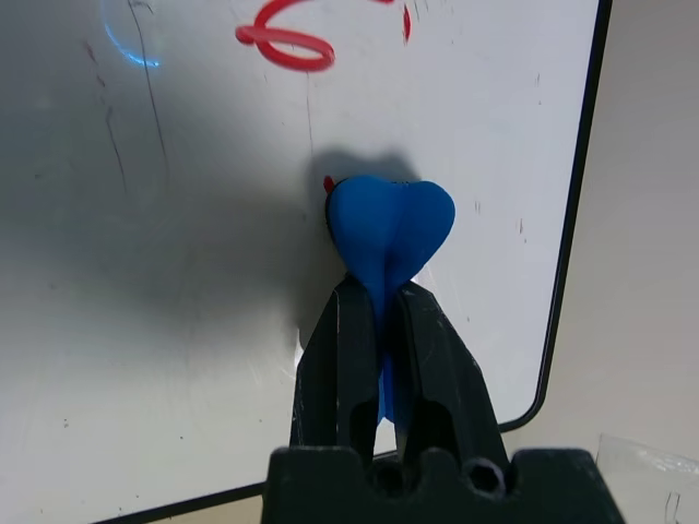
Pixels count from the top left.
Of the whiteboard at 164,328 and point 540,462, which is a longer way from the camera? the whiteboard at 164,328
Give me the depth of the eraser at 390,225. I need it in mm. approximately 119 mm
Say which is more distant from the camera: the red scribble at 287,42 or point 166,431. point 166,431
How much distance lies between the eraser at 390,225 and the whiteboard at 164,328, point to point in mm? approximately 71 mm
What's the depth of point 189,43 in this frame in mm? approximately 104 mm
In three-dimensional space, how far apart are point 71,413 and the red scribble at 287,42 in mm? approximately 119 mm
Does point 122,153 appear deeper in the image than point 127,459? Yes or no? no
